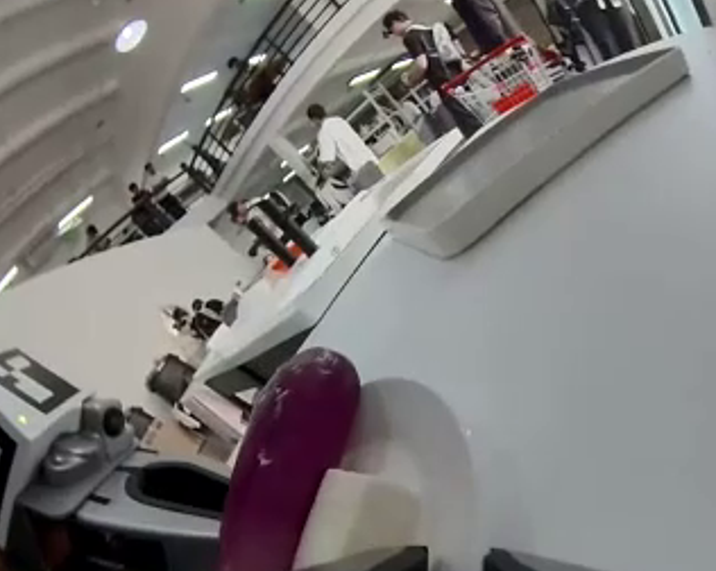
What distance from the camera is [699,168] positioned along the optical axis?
145 mm

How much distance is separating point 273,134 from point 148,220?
221.3 cm

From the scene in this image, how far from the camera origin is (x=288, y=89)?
4970 millimetres

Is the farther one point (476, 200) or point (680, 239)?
point (476, 200)

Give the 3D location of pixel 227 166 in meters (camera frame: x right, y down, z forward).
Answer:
(-2.059, -1.891, 5.586)

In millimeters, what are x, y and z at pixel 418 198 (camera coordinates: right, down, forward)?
(87, -134, 526)

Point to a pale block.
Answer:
(363,508)

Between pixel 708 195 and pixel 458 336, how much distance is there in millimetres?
163

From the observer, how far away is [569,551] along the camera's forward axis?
0.211 ft

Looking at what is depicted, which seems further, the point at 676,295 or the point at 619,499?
the point at 676,295

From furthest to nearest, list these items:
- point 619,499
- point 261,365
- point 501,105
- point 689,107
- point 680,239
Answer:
point 501,105
point 261,365
point 689,107
point 680,239
point 619,499

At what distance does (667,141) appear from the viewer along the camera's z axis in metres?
0.191

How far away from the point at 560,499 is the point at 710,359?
71 millimetres

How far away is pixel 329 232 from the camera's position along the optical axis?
1034 mm

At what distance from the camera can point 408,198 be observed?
52.7 centimetres

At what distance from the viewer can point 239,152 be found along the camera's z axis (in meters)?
5.485

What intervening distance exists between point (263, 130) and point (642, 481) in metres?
5.943

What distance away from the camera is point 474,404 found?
144 millimetres
